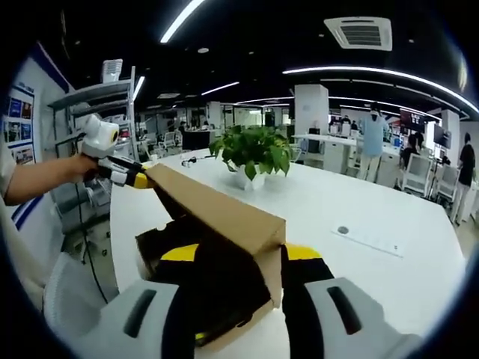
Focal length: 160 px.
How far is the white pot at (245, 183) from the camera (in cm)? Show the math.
Actual size ~ 14.1 cm
Edges: (235, 177), (265, 177)
Apparent size = 265 - 235 = 30 px
Distance = focal length * actual size / apparent size = 160 * 14.1 / 30 = 75.2 cm
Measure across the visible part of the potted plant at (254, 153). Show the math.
Actual size ~ 26.4 cm
Edges: (234, 171), (278, 132)
Apparent size = sqrt((278 - 234)**2 + (171 - 132)**2) = 59 px
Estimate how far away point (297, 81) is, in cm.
445.8
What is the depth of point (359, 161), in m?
2.24
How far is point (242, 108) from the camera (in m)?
5.76
